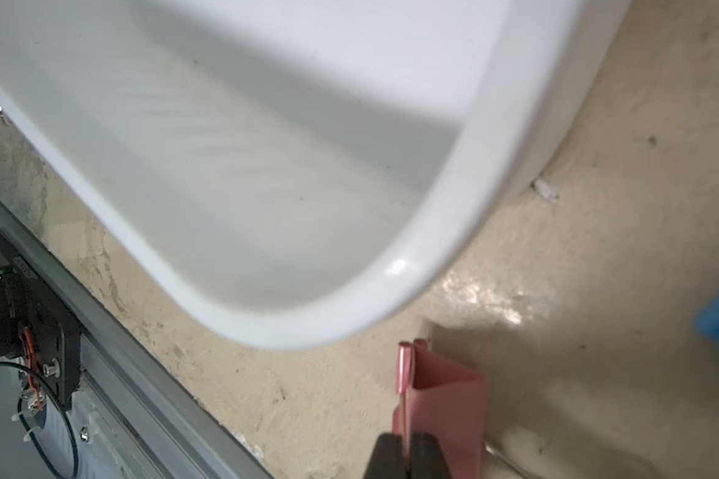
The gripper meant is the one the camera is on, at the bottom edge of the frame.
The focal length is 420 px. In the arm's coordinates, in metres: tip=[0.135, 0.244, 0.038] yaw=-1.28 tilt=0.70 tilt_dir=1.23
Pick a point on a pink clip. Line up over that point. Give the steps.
Pink clip: at (445, 403)
Spot straight below the gripper: (465, 407)
Offset right in the image ≈ 0.004 m
Offset up in the image ≈ 0.010 m
Image right, in the arm's axes = (cos(yaw), sin(yaw)) = (cos(-1.28), sin(-1.28)) = (0.287, -0.958)
Image up, in the arm's axes = (-sin(yaw), cos(yaw)) = (0.958, 0.287)
Move = offset right · image right + offset up · image up = 0.004 · (0.287, -0.958) + 0.010 · (0.958, 0.287) = (0.011, -0.001) m
Target = tip + move = (0.135, 0.244) + (0.011, -0.001) = (0.146, 0.243) m
Length of the move = √(0.011² + (-0.001)²) = 0.011 m
Already lined up (within 0.02 m)? 0.011 < 0.02, so yes
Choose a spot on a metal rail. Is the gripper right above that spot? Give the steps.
Metal rail: at (159, 382)
Spot straight below the gripper: (465, 407)
Offset right in the image ≈ -0.191 m
Offset up in the image ≈ -0.043 m (as if seen from straight overhead; perspective puts the point's pixel above the landing spot)
Image right, in the arm's axes = (cos(yaw), sin(yaw)) = (cos(-1.28), sin(-1.28)) = (0.287, -0.958)
Image up, in the arm's axes = (-sin(yaw), cos(yaw)) = (0.958, 0.287)
Move = offset right · image right + offset up · image up = -0.191 · (0.287, -0.958) + (-0.043) · (0.958, 0.287) = (-0.096, 0.171) m
Target = tip + move = (0.135, 0.244) + (-0.096, 0.171) = (0.039, 0.415) m
Length of the move = √((-0.096)² + 0.171²) = 0.196 m
Lined up (within 0.02 m)? 0.196 ≥ 0.02, so no
